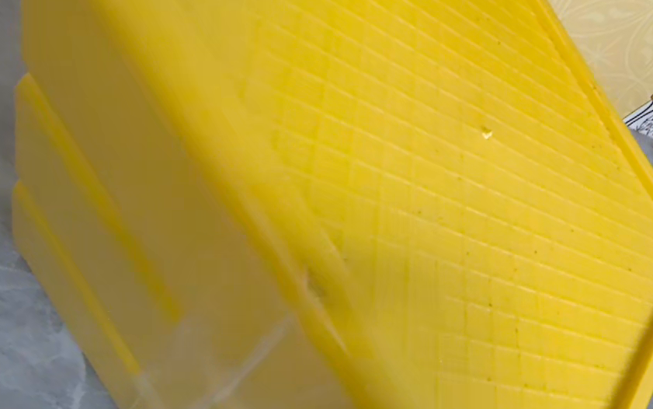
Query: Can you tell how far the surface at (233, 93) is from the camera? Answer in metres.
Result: Roughly 0.136m.
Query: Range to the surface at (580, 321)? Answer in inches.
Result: Its depth is about 6.6in.
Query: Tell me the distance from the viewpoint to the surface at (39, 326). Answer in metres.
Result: Maybe 0.307m.
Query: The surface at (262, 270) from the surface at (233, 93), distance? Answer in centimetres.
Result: They're about 4.1cm apart.
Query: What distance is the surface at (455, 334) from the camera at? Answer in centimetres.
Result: 14.5cm from the camera.
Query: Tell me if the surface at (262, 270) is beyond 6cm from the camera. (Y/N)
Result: Y
